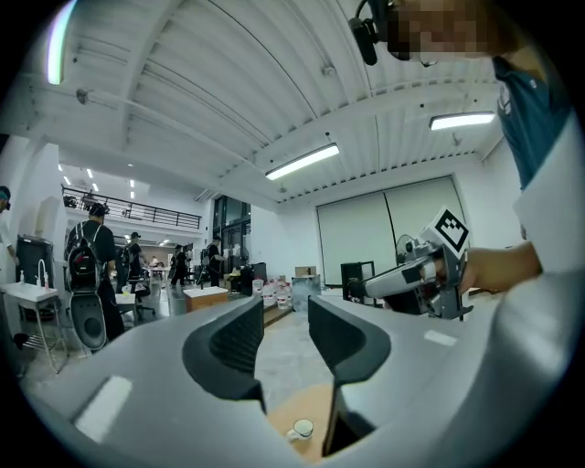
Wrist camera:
Q: Where along the depth axis is the spot at (262, 229), counting from the camera?
A: 4.56 metres
Q: Which sits in front relative to the camera, the spot at (308, 107) or the spot at (301, 313)?
A: the spot at (308, 107)
Q: I'm checking: the spot at (336, 133) further than 0.7 metres from the camera?
A: yes
Q: In the actual world, the spot at (336, 133) is how far from the spot at (340, 280)?
A: 3.15 metres
Q: what depth is the spot at (307, 335) at
A: 1.87 metres
Q: Using depth, how far is the spot at (307, 335) from the spot at (308, 107)?
A: 3.19 metres
